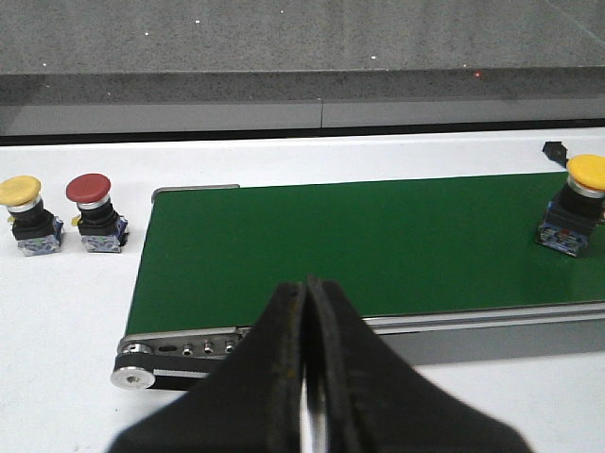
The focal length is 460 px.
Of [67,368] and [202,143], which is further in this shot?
[202,143]

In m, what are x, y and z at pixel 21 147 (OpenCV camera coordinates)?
(-0.356, -0.073, 0.590)

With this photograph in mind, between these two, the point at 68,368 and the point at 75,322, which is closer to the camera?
the point at 68,368

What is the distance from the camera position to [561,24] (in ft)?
2.164

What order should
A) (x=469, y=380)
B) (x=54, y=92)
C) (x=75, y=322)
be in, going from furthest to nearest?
(x=54, y=92)
(x=75, y=322)
(x=469, y=380)

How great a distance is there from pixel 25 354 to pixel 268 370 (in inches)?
15.16

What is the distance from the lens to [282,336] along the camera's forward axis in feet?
0.285

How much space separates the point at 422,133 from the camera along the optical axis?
636mm

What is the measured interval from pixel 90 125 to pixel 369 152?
355 mm

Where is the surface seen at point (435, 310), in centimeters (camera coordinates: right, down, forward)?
(9.5, 7.5, 33.4)

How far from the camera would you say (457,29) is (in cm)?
63.9

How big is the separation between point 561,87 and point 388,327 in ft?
1.423

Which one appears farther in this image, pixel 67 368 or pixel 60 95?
pixel 60 95

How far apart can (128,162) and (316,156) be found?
0.231 metres

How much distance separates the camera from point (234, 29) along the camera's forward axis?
63.5 centimetres

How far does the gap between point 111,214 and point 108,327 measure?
0.106 meters

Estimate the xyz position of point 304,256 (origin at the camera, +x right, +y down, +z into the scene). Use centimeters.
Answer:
(0.1, 4.1, 37.0)

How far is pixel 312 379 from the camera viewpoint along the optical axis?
10.7 cm

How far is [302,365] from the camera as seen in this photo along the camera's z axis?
10.0 cm

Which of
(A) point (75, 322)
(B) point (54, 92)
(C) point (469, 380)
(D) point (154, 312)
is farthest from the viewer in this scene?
(B) point (54, 92)

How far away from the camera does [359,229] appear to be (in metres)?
0.393

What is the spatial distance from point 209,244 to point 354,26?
0.417 m

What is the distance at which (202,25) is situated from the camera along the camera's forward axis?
2.115ft
